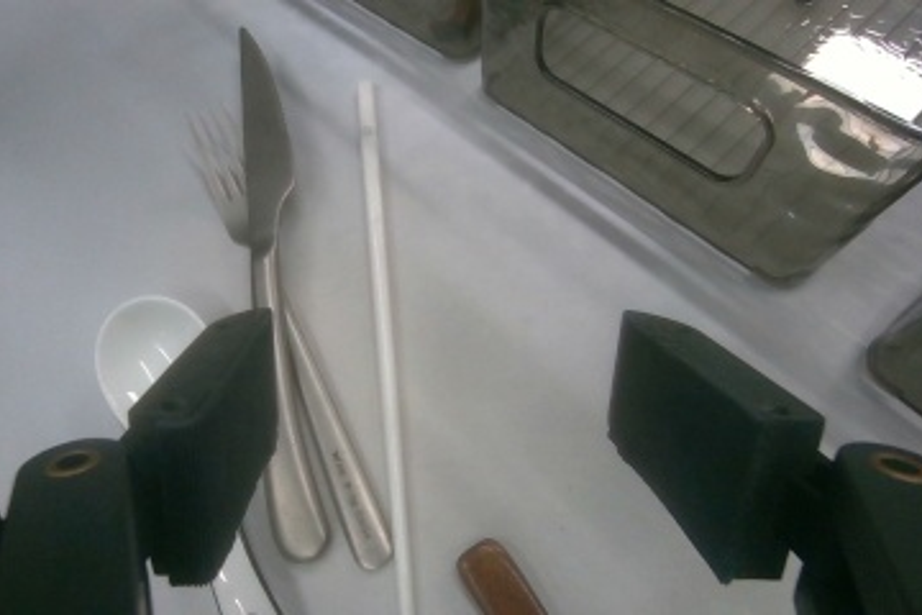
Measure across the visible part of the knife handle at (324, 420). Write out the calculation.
True span ≈ 9.4 cm
Endpoints: (284, 312), (379, 564)
Span in the image = sqrt((379 - 284)^2 + (564 - 312)^2) = 269 px
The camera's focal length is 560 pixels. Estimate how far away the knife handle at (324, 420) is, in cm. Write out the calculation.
Depth = focal length * true span / span in the image = 560 * 9.4 / 269 = 19.6 cm
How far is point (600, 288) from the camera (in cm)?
20.3
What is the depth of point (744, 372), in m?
0.077
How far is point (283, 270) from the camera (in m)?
0.225
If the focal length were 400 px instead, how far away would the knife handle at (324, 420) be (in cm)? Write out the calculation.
Depth = focal length * true span / span in the image = 400 * 9.4 / 269 = 14.0 cm
